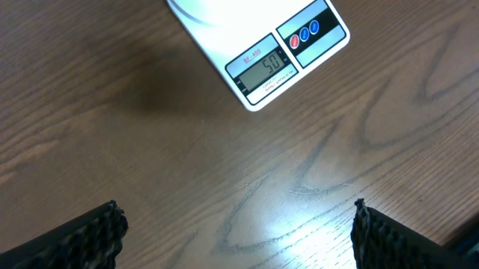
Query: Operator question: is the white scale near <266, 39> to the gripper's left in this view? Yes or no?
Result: no
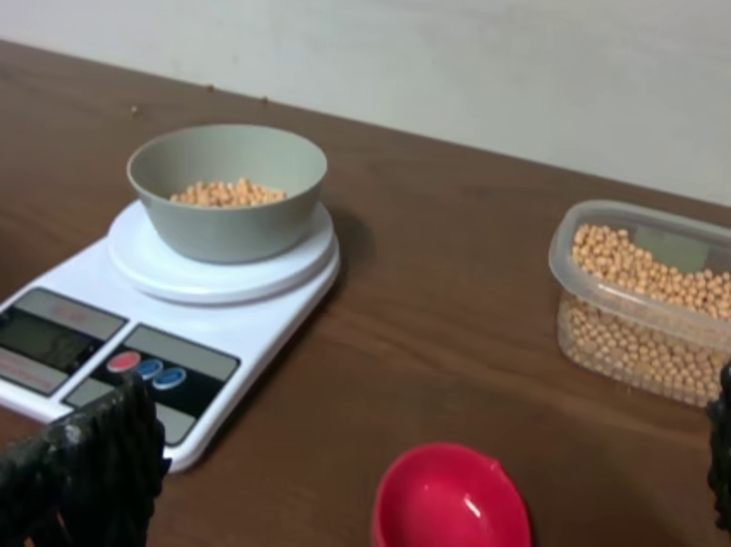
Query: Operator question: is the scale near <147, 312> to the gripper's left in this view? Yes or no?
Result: yes
